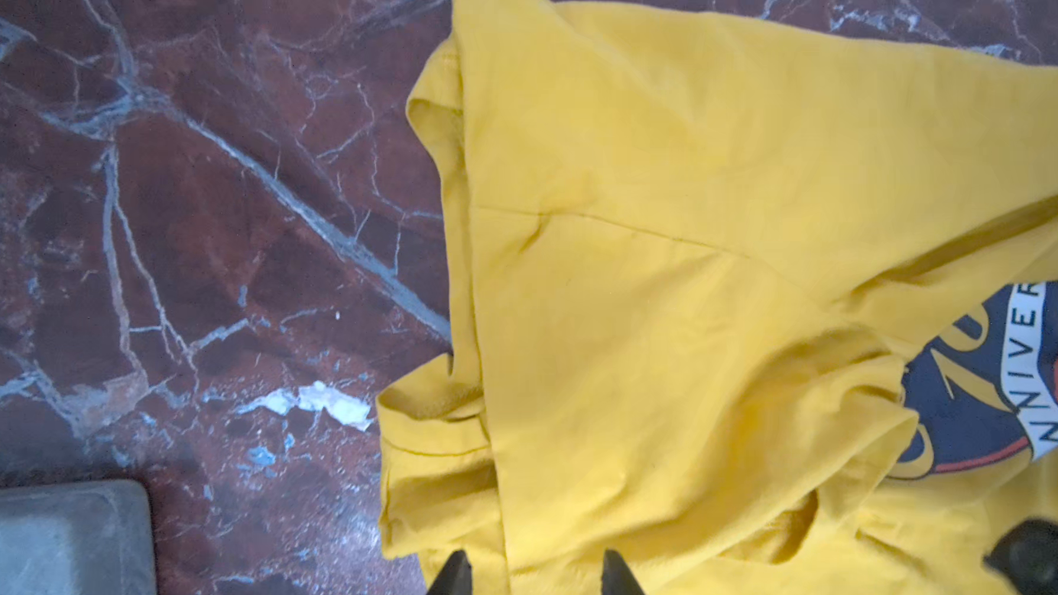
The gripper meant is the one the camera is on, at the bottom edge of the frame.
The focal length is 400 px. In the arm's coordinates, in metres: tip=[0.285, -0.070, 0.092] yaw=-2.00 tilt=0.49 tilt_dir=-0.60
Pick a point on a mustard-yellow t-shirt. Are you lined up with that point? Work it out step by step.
Mustard-yellow t-shirt: at (767, 223)
Where the gripper would land: (514, 484)
Offset right in the picture ≈ 0.109 m
Offset up in the picture ≈ 0.103 m
Picture right, in the arm's axes = (cos(yaw), sin(yaw)) = (cos(-2.00), sin(-2.00)) = (-0.416, -0.909)
Picture up, in the arm's axes = (-sin(yaw), cos(yaw)) = (0.909, -0.416)
Move = offset right × picture right + offset up × picture up = 0.109 × (-0.416, -0.909) + 0.103 × (0.909, -0.416) = (0.048, -0.142) m
Goal = tip + move = (0.285, -0.070) + (0.048, -0.142) = (0.333, -0.212) m
Length of the move = √(0.048² + (-0.142)²) = 0.150 m
Lined up (within 0.02 m)? 0.150 ≥ 0.02, so no
